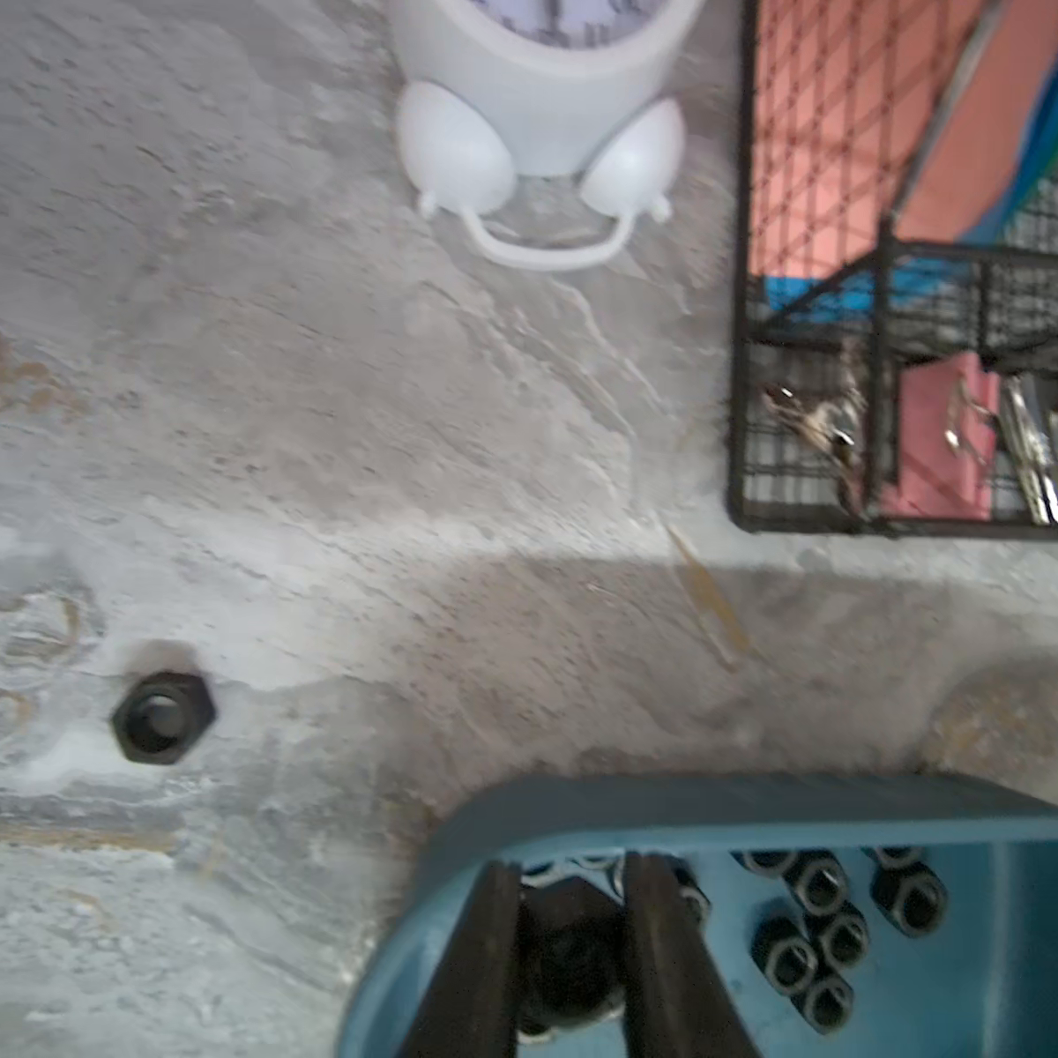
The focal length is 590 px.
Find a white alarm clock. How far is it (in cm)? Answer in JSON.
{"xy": [536, 78], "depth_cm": 14.6}
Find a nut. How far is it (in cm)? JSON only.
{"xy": [166, 711], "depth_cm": 16.4}
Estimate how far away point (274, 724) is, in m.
0.171
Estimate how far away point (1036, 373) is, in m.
0.215
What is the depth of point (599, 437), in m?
0.189
